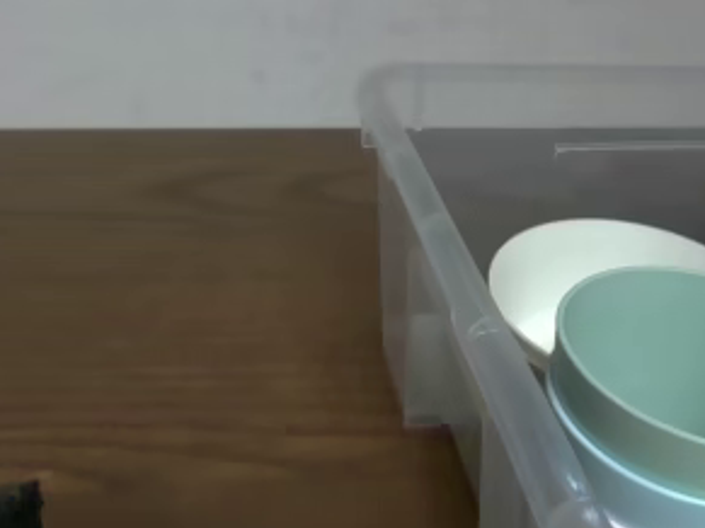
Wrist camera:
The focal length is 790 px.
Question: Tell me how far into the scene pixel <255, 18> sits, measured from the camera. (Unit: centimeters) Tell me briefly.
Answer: Measured from the camera, pixel <255, 18> is 57.0 centimeters away.

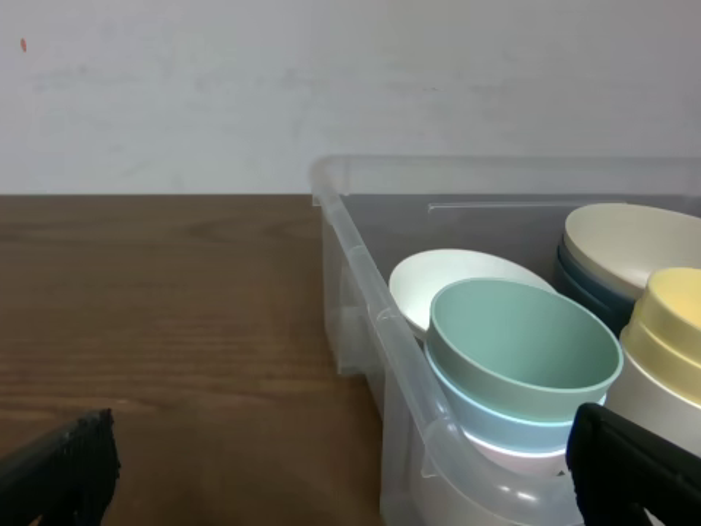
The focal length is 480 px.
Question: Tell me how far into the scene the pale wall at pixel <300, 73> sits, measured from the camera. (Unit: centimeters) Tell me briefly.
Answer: Measured from the camera, the pale wall at pixel <300, 73> is 54.6 centimeters away.

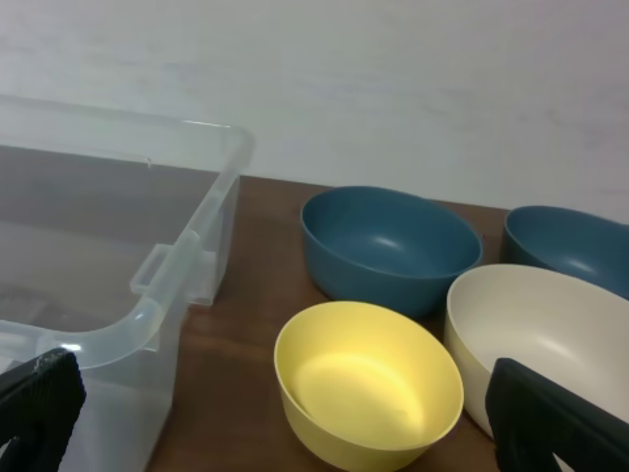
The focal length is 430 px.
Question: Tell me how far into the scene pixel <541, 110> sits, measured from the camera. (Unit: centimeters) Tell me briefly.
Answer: Measured from the camera, pixel <541, 110> is 56.8 centimeters away.

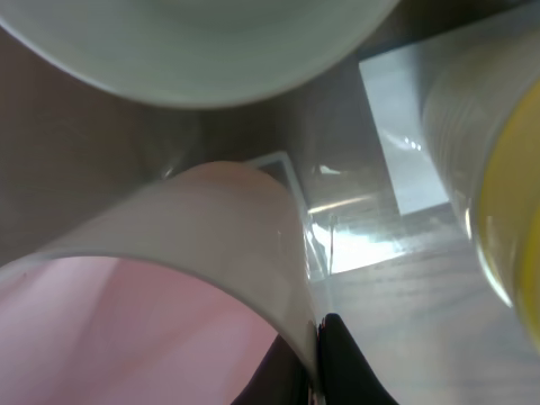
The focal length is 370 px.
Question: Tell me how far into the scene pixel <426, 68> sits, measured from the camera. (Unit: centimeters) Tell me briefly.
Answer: Measured from the camera, pixel <426, 68> is 14.1 centimeters away.

